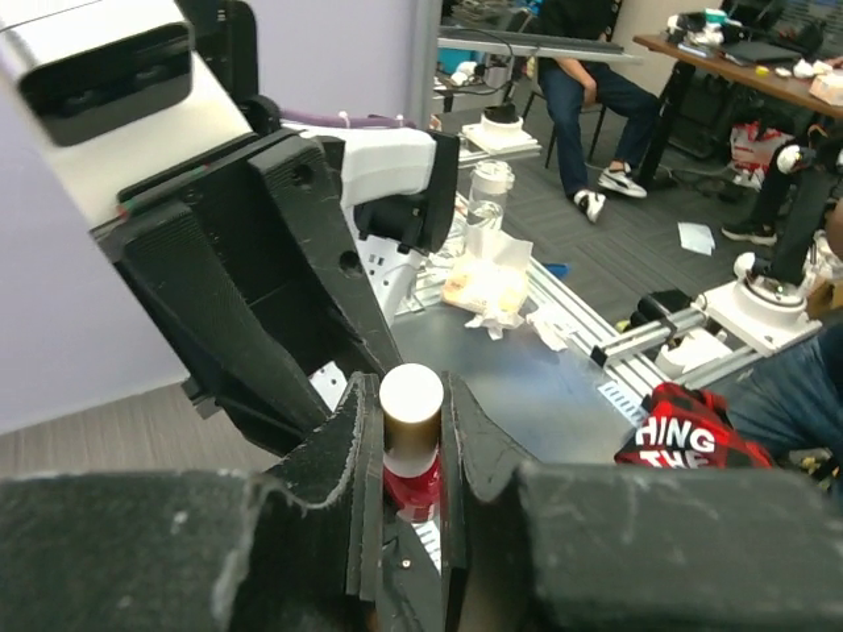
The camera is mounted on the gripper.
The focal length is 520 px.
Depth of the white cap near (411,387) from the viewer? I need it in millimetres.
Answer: 122
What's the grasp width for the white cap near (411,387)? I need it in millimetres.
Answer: 15
